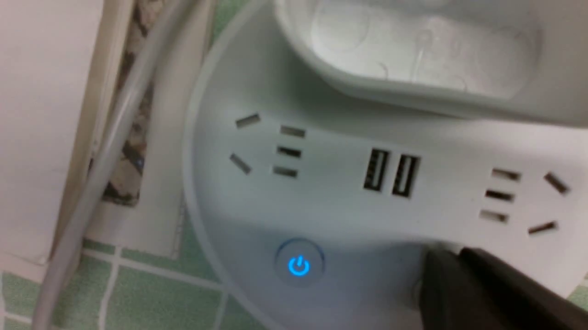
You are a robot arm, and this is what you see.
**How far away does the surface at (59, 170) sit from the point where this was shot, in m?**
0.130

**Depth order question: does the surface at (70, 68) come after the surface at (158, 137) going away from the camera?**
No.

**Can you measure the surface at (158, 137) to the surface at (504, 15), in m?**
0.122

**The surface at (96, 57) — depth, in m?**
0.125

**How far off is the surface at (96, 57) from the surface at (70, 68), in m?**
0.008

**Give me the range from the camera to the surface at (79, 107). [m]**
0.126

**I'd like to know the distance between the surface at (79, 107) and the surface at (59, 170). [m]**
0.021

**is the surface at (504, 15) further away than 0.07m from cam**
Yes.

